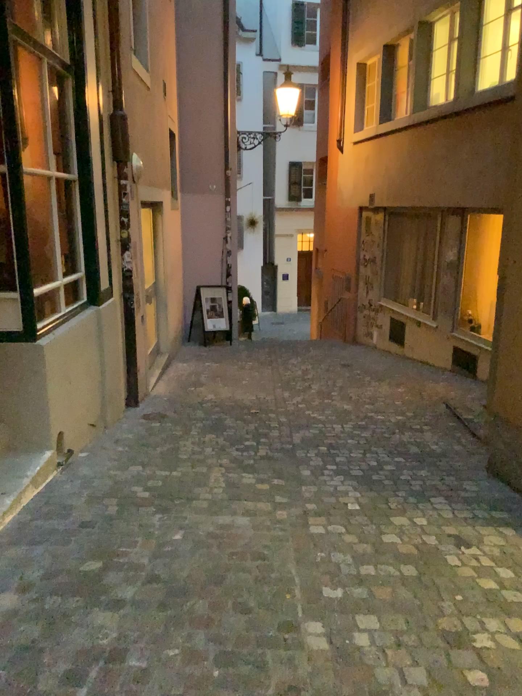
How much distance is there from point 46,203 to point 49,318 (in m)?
0.74

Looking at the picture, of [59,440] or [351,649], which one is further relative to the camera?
[59,440]

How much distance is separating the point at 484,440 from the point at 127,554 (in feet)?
10.1

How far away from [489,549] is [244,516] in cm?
126

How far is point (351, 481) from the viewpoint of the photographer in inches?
148

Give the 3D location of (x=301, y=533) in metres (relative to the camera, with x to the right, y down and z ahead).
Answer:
(0.22, 1.00, 3.01)

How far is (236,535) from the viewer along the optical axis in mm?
2947

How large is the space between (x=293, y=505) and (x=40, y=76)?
3.10 metres

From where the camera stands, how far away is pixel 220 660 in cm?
199

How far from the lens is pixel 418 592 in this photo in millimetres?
2477

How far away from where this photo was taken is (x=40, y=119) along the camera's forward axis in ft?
11.9

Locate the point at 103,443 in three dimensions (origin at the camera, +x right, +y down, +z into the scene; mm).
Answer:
(-1193, 783, 4398)

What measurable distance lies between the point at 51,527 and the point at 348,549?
1490 millimetres

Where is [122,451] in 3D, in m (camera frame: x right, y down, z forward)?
(-1.01, 0.81, 4.22)

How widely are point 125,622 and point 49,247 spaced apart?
2504 mm

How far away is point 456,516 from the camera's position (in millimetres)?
3229

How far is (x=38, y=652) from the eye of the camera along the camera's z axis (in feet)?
6.51

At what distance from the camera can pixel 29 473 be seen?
3.44m

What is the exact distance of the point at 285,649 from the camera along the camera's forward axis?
2078mm
